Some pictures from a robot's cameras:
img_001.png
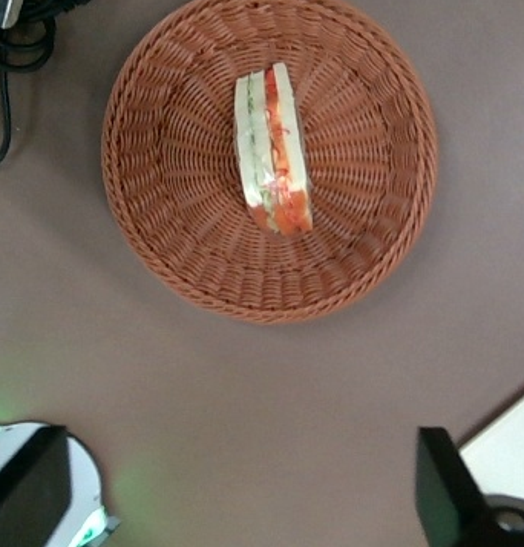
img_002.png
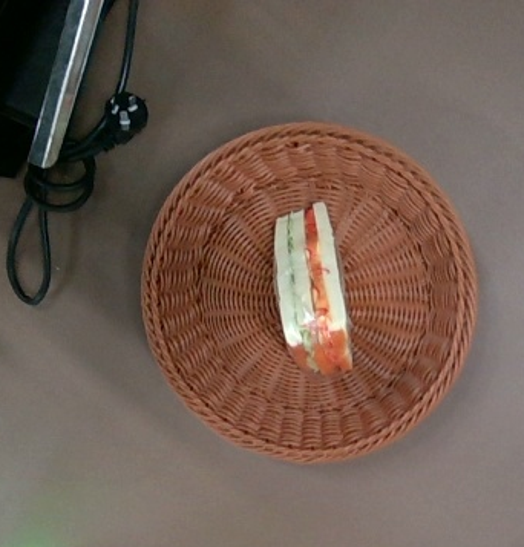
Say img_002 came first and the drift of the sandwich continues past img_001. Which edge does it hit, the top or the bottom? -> the top
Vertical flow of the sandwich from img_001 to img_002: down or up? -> down
